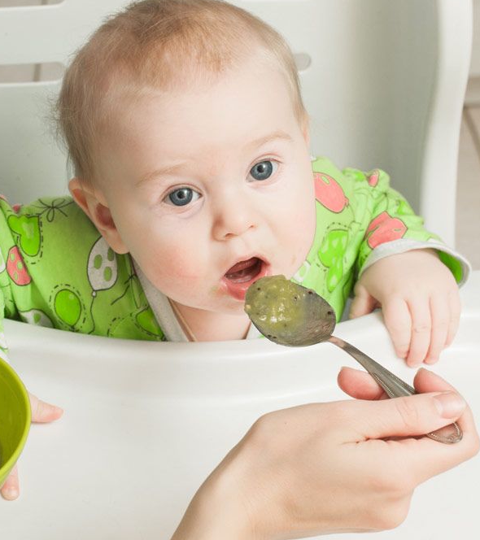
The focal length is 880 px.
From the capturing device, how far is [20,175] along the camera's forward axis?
38.2 inches

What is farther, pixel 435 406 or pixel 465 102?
pixel 465 102

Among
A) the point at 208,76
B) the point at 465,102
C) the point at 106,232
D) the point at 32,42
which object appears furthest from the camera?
the point at 465,102

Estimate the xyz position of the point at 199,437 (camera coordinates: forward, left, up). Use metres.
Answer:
(0.67, 0.03, -0.13)

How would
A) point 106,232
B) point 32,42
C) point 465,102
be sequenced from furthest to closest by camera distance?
point 465,102, point 32,42, point 106,232

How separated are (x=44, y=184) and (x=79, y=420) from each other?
1.24ft

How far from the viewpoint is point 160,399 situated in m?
0.69

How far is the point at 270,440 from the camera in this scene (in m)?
0.52

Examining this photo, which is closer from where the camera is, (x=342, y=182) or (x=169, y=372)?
(x=169, y=372)

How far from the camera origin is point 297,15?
3.02 ft

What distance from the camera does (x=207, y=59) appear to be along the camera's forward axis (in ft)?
2.16

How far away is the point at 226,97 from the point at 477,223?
4.12ft

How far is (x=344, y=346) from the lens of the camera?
55cm

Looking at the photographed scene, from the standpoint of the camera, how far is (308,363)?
701mm

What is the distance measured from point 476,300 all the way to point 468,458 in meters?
0.23

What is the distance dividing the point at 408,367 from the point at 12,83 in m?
0.51

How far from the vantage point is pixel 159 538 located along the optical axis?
1.94 ft

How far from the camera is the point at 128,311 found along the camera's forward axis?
82 centimetres

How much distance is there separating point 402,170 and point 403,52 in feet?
0.43

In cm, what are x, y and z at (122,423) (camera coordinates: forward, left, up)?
(68, 9, -12)

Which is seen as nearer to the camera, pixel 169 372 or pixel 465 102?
pixel 169 372

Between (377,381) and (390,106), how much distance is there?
473 millimetres

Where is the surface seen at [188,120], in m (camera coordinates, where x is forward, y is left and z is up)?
(0.64, 0.04, 0.11)
